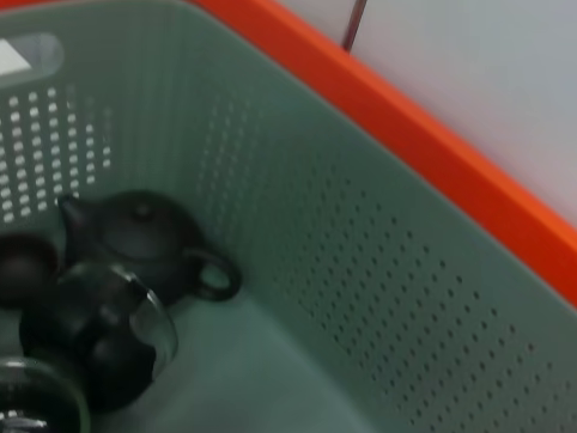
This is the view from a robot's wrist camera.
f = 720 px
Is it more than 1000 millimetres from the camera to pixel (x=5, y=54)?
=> no
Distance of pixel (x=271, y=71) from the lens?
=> 351 millimetres
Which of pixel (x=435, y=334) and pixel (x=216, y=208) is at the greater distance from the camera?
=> pixel (x=216, y=208)
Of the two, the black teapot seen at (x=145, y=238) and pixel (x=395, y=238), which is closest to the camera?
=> pixel (x=395, y=238)
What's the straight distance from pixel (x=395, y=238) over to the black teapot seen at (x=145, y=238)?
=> 147 millimetres
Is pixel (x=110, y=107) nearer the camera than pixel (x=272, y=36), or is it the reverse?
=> pixel (x=272, y=36)
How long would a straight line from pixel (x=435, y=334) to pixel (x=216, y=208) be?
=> 158 millimetres
